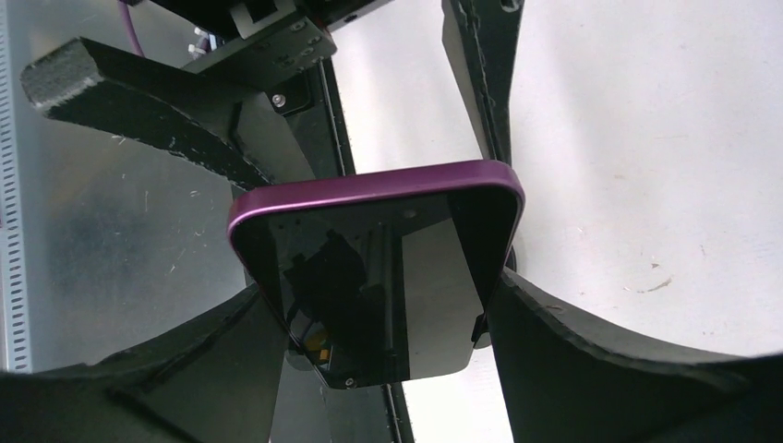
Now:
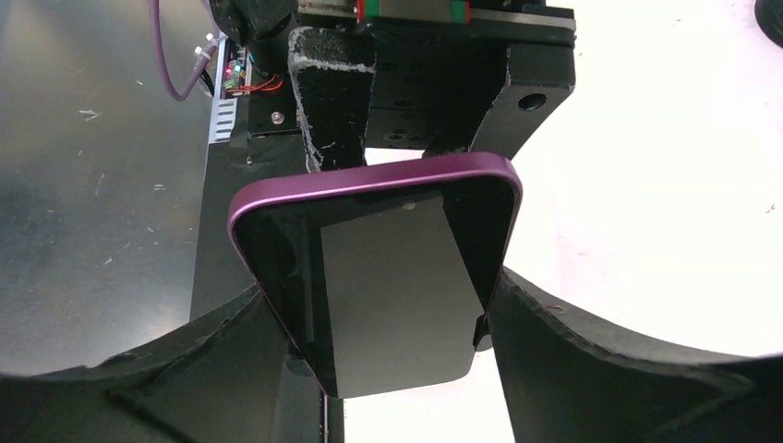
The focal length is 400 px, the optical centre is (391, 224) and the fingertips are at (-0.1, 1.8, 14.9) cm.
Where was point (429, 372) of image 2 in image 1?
[428, 366]
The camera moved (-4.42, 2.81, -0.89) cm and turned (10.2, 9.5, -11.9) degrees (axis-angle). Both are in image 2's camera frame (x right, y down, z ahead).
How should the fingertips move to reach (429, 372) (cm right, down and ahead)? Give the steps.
In image 1: (428, 366)
Lens distortion: small
With the camera's turn undone = (428, 366) rotated by (-10.2, -9.5, 11.9) degrees = (321, 451)
Parallax in x = 321 - 429 = -108 px
Pixels from centre = 321 - 391 = -70 px
Depth = (focal length * move right - pixels from centre * move ahead) / parallax = (400 * (-4.42) - (-70) * (-0.89)) / (-108) = (-1768 - 62.3) / (-108) = -1830.3 / (-108) = 16.9 cm
Right of the camera = (x - centre x) * depth / focal length = (429 - 391) * 16.9 / 400 = 1.6 cm
Down from the camera = (y - centre y) * depth / focal length = (372 - 224) * 16.9 / 400 = 6.3 cm
From the fingertips = (right, down, depth) - fingertips = (1.6, 6.3, 16.9) - (-0.1, 1.8, 14.9) = (1.7, 4.5, 2.0) cm
Between the fingers? no
